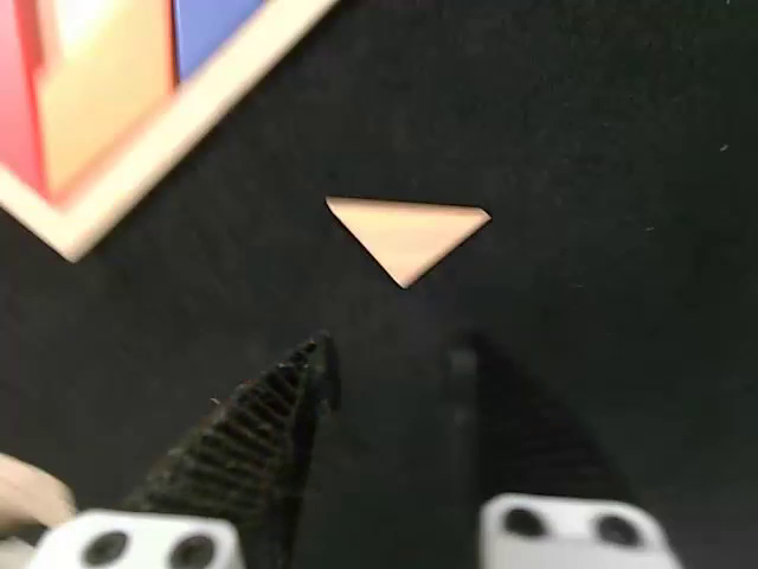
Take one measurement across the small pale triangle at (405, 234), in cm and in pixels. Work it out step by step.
True size ≈ 2.9 cm
Edge pixels: (402, 287), (408, 203)
Apparent size = √((408 − 402)² + (287 − 203)²) = 84 px
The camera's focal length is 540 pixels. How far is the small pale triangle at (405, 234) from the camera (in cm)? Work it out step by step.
Depth = focal length × true size / apparent size = 540 × 2.9 / 84 = 18.6 cm
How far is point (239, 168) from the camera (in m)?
0.160
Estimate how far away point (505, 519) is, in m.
0.076
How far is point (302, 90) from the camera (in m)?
0.153
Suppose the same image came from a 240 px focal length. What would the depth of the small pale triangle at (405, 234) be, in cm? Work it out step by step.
Depth = focal length × true size / apparent size = 240 × 2.9 / 84 = 8.3 cm
